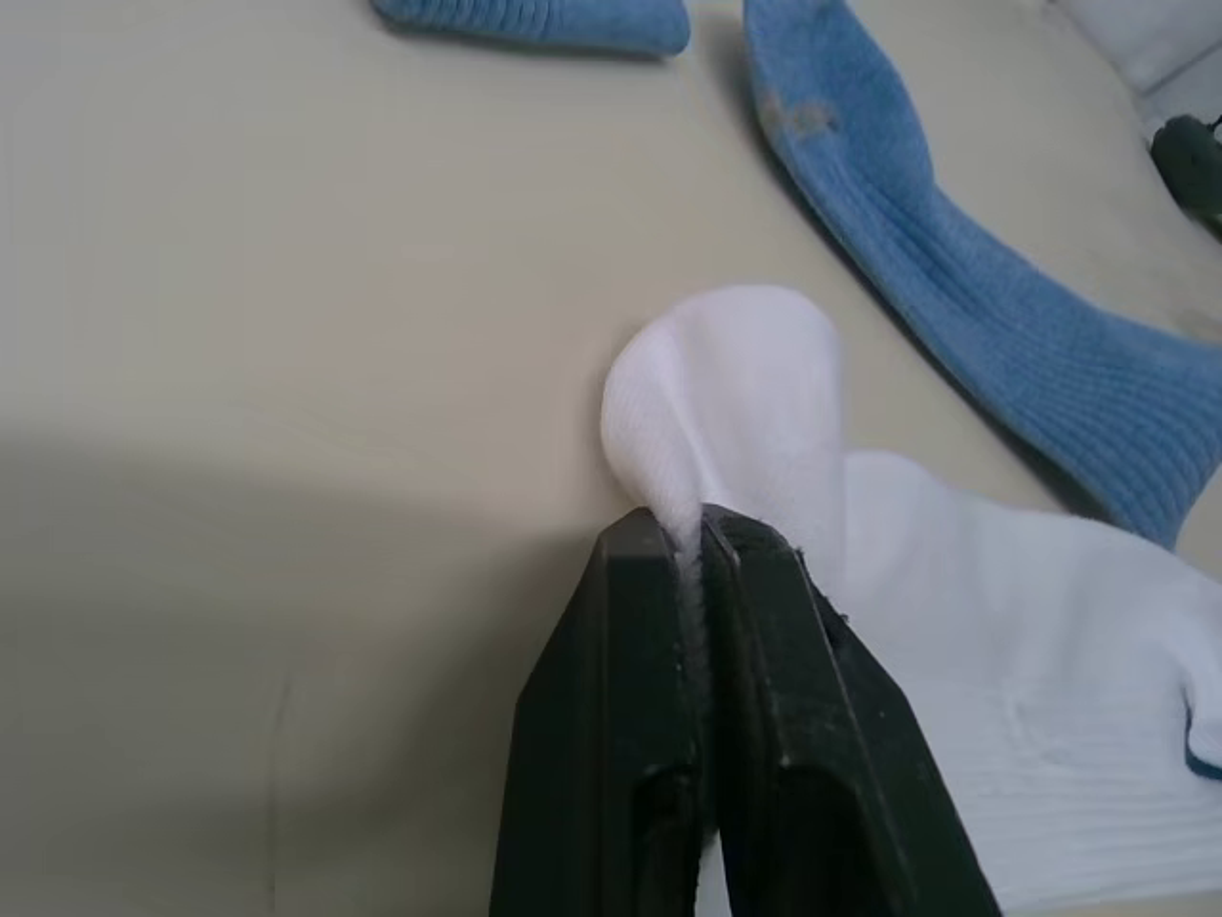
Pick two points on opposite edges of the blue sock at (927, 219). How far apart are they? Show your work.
Actual size ~ 16.8 cm
Endpoints: (749, 54), (1208, 478)
Apparent size = sqrt((1208 - 749)**2 + (478 - 54)**2) = 625 px
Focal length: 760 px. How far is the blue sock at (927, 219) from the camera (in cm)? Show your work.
Depth = focal length * actual size / apparent size = 760 * 16.8 / 625 = 20.4 cm
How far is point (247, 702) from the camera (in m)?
0.07
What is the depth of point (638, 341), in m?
0.12
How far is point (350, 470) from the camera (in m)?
0.09
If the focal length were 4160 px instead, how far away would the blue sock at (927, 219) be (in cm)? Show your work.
Depth = focal length * actual size / apparent size = 4160 * 16.8 / 625 = 111.8 cm
